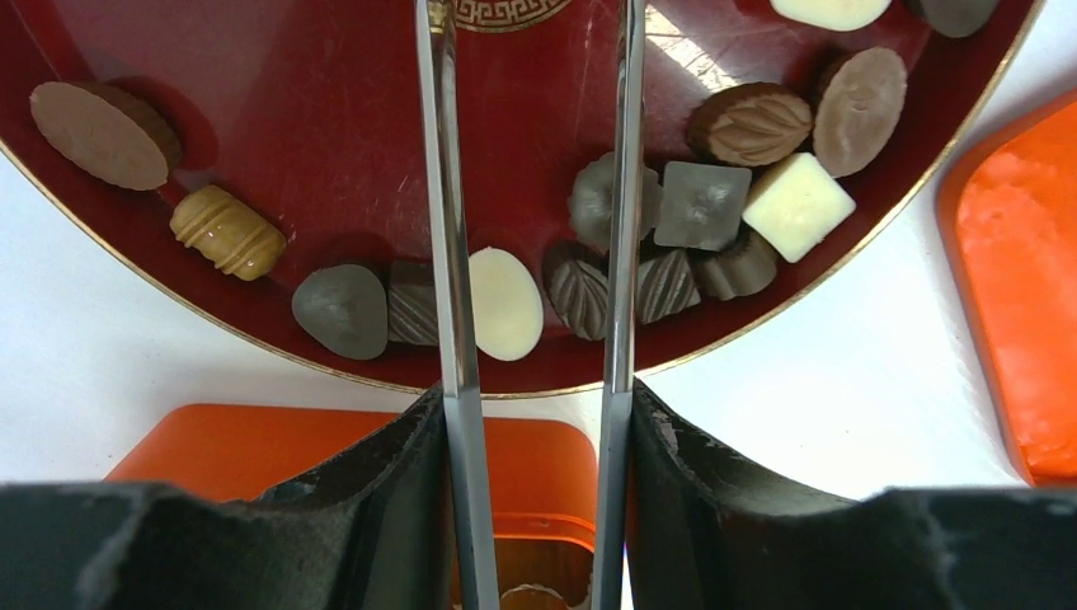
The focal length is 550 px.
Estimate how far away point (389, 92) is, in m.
0.170
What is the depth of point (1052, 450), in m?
0.244
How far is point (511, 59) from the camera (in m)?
0.167
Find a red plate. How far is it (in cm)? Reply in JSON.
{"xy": [278, 79], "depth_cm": 16.7}
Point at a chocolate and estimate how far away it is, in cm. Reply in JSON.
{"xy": [749, 126], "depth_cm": 16.5}
